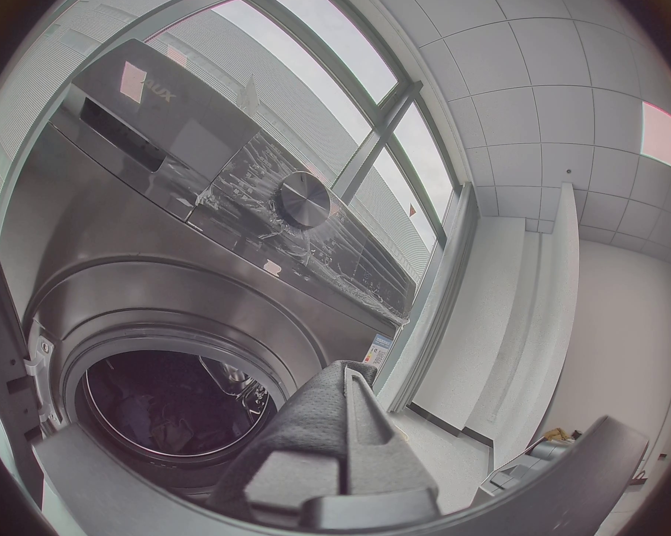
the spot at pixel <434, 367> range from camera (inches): 76.8
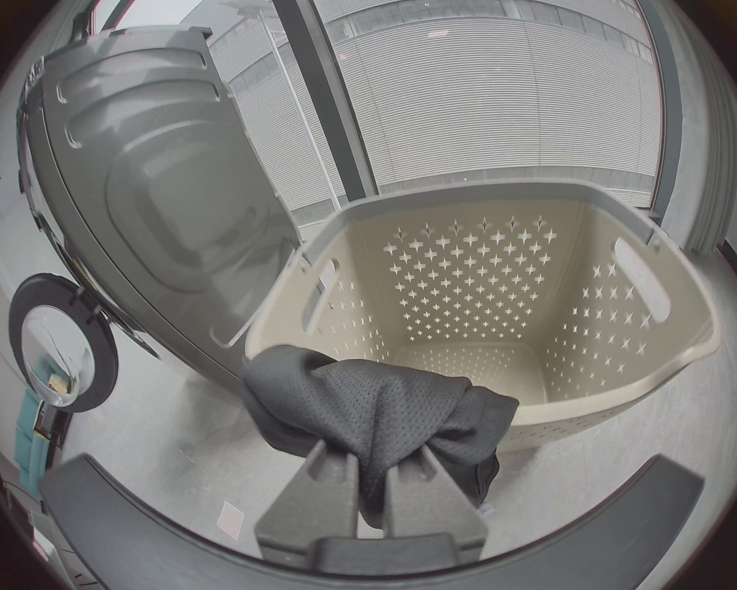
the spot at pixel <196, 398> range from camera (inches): 21.8
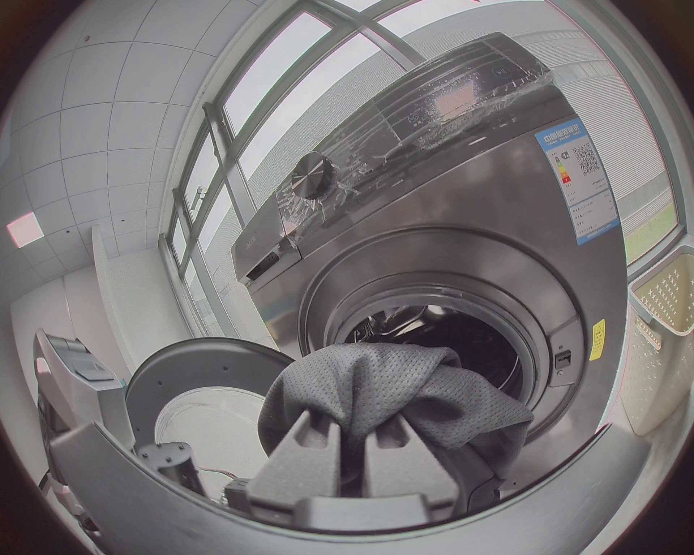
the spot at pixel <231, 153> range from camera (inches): 52.4
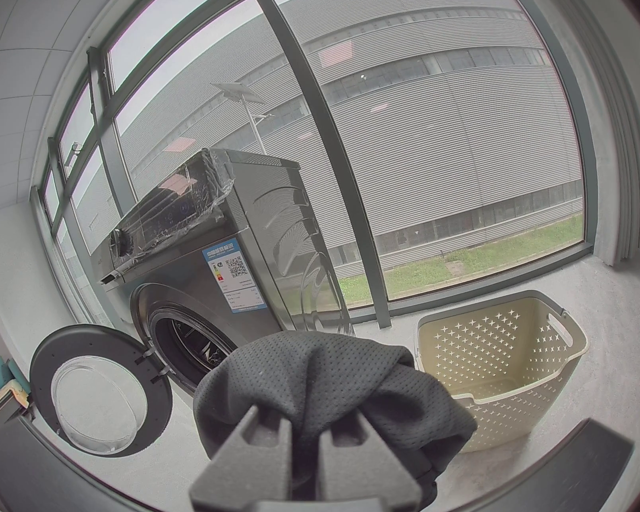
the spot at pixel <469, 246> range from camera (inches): 36.6
